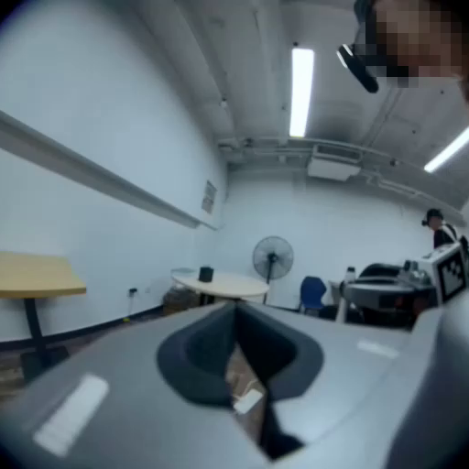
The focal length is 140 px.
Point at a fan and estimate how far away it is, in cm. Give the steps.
Position in the image: (272, 253)
Edge pixels: (263, 238), (282, 276)
Apparent size = sqrt((282 - 263)^2 + (276 - 238)^2) = 42 px
Actual size ≈ 79.7 cm
Distance = focal length * actual size / apparent size = 140 * 79.7 / 42 = 265.7 cm
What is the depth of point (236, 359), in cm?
112.3
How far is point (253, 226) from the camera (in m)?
2.83
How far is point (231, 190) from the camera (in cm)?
310.5
